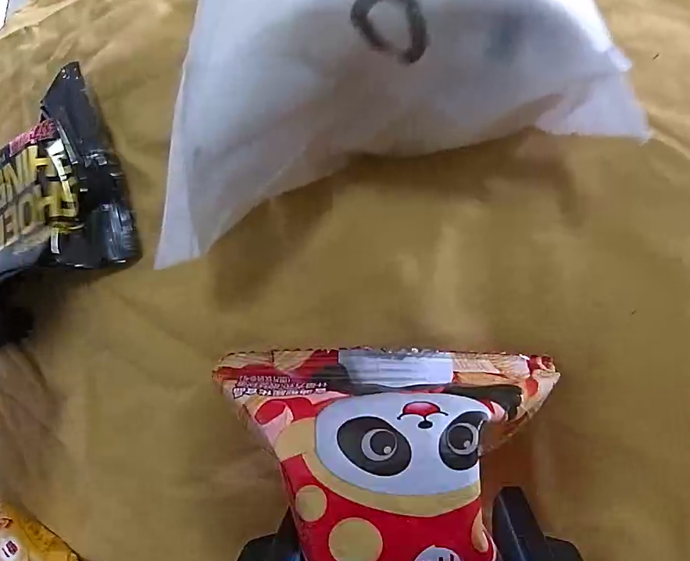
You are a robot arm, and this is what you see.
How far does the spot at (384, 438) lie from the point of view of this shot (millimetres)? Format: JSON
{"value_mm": 83}
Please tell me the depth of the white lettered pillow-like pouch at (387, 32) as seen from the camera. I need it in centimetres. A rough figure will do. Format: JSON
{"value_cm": 8}
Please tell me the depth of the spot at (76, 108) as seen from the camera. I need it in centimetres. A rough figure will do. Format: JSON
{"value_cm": 16}
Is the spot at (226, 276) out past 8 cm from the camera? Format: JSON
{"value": true}
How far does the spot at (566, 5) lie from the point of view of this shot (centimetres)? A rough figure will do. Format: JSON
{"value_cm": 7}
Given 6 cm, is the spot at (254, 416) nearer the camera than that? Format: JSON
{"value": false}
